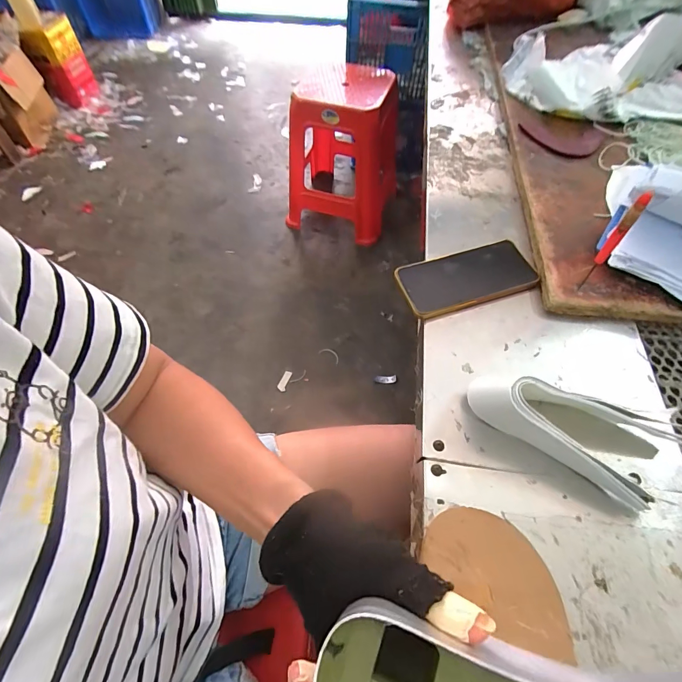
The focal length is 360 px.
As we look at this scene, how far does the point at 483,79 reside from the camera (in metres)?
0.701

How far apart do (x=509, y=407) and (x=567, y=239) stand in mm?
258

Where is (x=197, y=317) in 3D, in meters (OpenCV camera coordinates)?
(-0.533, -0.087, 1.356)

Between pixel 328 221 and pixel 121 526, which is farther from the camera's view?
pixel 328 221

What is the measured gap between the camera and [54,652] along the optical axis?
150mm

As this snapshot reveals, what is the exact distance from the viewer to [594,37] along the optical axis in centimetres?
76.8

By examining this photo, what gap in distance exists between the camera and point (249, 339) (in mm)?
1300

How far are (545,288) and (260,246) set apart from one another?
1.292 metres

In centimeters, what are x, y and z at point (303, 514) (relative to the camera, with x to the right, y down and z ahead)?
(-2.2, 10.4, 21.8)

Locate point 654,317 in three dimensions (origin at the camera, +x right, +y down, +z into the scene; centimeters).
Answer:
(34.4, -2.6, 40.0)

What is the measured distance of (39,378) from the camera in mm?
175

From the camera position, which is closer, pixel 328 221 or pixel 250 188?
pixel 328 221

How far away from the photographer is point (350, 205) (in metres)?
1.415

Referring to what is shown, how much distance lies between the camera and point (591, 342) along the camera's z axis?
395mm

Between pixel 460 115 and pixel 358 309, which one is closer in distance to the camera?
pixel 460 115

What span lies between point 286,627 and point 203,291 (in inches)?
46.17

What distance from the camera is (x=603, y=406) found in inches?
12.23

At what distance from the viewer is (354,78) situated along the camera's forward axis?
1.162 m

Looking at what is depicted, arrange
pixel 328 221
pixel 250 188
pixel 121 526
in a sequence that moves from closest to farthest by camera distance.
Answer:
pixel 121 526, pixel 328 221, pixel 250 188

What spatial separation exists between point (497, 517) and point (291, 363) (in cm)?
96.1

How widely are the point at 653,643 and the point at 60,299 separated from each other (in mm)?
457

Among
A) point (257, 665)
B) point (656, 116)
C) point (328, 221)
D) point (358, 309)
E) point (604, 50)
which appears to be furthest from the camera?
point (328, 221)

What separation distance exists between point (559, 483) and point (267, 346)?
3.479ft
